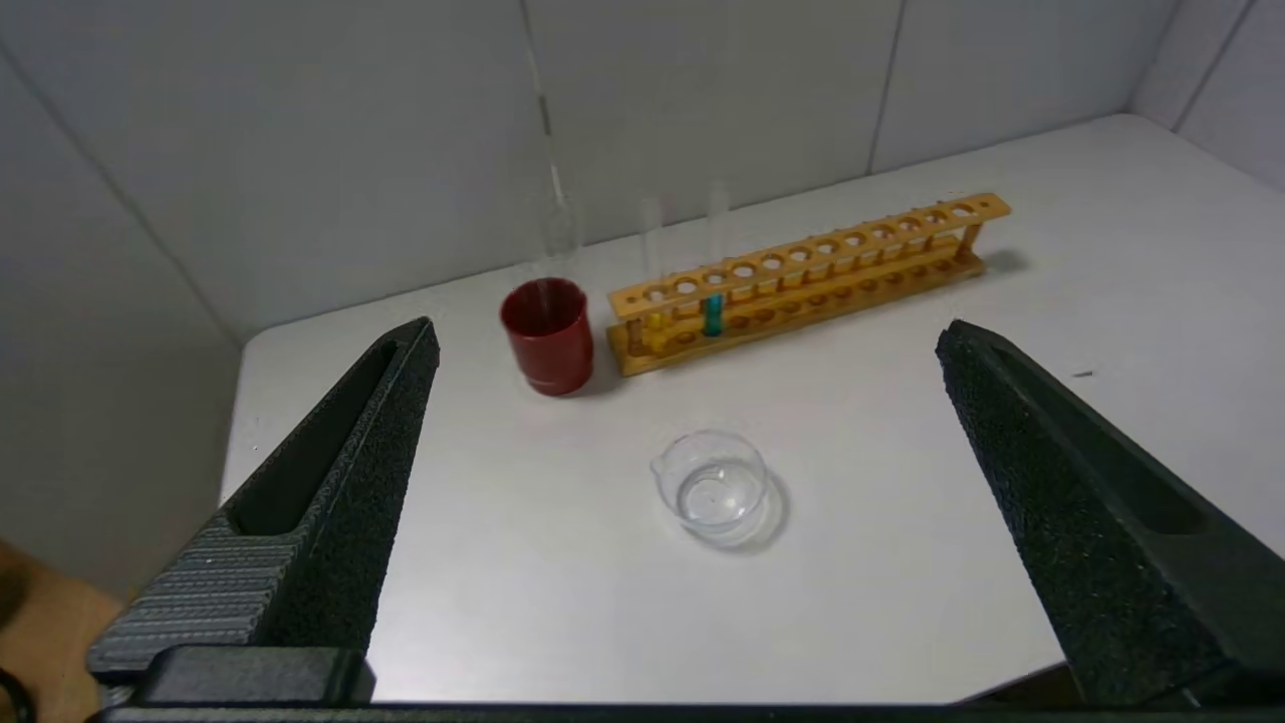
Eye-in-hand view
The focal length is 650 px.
Query: Teleop here, how wide is the red cup so I can set the jaws? [centimetres]
Result: Probably around 7.3 cm.
Query: Give me the longest visible dimension of the red cup. [centimetres]
Result: It measures roughly 11.1 cm.
Query: the depth at the red cup? [centimetres]
Result: Maybe 62.3 cm.
